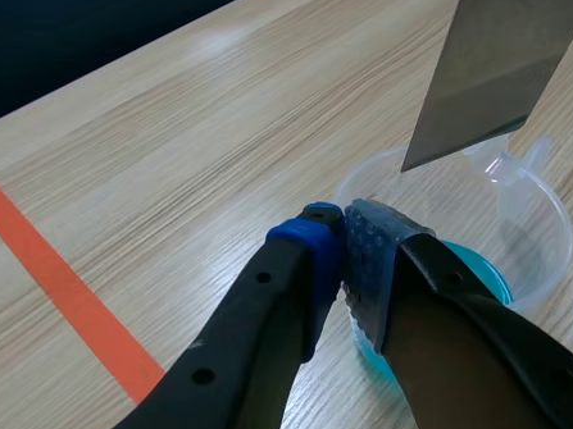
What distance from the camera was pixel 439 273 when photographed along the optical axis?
8.2 centimetres

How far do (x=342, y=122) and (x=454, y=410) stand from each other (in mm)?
329

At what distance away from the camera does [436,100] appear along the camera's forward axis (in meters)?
0.11

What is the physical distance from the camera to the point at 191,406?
5.7 cm

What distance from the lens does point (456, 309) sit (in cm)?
7.3

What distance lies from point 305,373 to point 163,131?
23.8cm

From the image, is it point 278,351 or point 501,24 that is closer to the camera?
point 278,351

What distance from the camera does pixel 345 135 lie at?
377mm

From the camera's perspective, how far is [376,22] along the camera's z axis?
0.49 meters

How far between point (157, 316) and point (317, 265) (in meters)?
0.21

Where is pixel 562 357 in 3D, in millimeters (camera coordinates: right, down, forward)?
(34, 18, 61)

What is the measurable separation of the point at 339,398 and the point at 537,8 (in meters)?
0.19

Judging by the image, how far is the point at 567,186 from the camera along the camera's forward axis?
317 mm

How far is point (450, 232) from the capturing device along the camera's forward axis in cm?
26.9

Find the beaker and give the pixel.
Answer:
(556, 232)

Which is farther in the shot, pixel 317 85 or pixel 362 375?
pixel 317 85

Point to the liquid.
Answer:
(480, 270)

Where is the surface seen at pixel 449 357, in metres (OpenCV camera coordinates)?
(0.025, 0.022, 0.076)

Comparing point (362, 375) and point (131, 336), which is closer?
point (362, 375)

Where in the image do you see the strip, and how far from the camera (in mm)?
(531, 13), 102 mm
